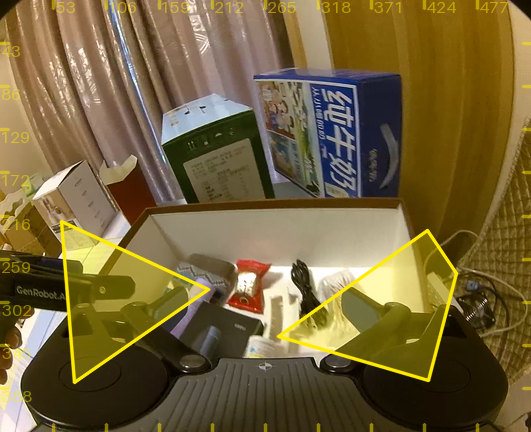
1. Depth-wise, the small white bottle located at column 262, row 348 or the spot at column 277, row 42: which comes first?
small white bottle located at column 262, row 348
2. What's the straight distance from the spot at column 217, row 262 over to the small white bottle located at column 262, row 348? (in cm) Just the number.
16.5
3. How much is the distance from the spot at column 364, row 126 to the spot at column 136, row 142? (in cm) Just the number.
137.8
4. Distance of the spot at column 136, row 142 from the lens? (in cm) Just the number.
125.5
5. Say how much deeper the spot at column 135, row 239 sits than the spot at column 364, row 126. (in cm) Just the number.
5.6
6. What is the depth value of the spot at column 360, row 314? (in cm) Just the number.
10.8
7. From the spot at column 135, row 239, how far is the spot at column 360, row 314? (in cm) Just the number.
30.7
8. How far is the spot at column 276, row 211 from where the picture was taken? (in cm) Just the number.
28.2
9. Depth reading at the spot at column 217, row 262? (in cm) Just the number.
35.2
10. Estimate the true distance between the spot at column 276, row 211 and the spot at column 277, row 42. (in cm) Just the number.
108.3
